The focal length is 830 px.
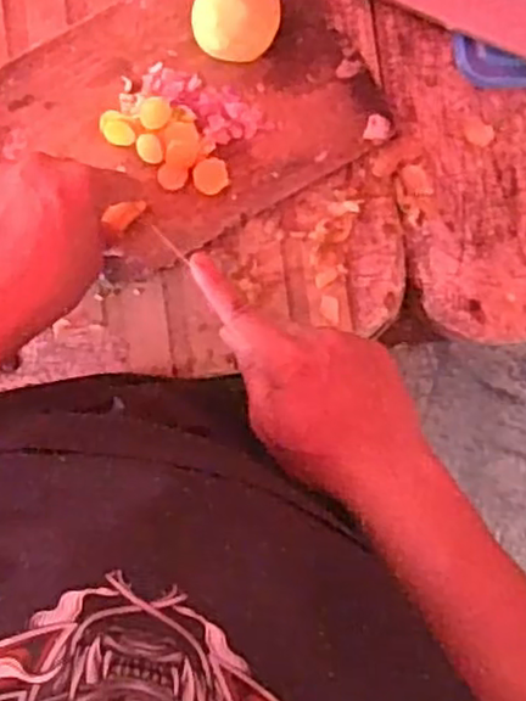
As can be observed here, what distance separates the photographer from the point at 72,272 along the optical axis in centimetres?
43.4

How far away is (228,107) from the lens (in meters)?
0.526

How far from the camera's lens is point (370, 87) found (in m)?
0.542

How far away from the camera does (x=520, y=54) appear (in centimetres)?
55.5

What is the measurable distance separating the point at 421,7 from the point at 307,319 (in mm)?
224

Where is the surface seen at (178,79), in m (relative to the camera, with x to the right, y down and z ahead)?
(-0.055, -0.178, 0.520)

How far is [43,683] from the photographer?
241 millimetres

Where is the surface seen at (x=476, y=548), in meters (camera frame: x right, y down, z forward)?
(0.105, 0.097, 0.442)

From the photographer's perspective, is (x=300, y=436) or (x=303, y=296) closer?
(x=300, y=436)

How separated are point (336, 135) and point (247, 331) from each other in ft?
0.504

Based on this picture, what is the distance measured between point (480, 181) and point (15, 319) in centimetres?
33.3

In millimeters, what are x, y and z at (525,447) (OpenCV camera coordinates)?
(429, 152, 1450)

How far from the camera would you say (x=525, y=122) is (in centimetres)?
57.3

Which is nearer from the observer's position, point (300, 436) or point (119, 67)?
point (300, 436)

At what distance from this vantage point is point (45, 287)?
0.421m

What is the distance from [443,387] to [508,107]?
0.886 m

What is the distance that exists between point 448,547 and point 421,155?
26.5 cm

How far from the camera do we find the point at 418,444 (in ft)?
1.523

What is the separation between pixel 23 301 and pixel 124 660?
209 mm

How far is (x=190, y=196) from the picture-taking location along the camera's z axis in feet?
1.747
